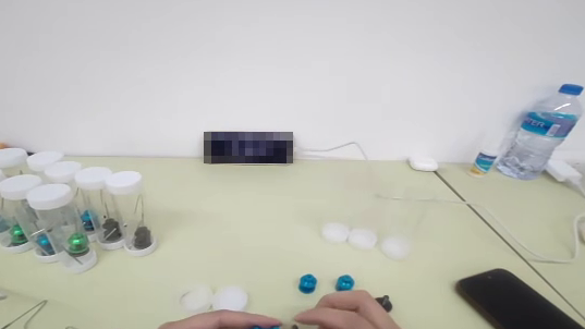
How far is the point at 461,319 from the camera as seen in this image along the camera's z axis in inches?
14.47

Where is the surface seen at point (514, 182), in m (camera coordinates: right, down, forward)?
(0.412, 0.042, 0.651)

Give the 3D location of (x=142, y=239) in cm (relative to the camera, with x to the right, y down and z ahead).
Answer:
(-17.7, 11.6, 41.3)

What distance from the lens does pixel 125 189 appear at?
1.115 ft

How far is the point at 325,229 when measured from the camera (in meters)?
0.47

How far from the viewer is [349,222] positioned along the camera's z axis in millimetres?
482

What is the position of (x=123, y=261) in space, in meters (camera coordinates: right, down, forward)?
(-0.192, 0.146, 0.401)

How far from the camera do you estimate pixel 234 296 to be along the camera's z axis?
1.182 ft

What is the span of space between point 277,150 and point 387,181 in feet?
0.68

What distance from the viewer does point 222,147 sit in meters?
0.63

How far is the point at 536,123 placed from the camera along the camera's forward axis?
1.982ft

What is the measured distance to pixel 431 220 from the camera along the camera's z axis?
0.51 meters

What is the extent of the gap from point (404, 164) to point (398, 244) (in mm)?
268

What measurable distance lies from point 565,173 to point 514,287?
15.42 inches

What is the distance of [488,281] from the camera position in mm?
404
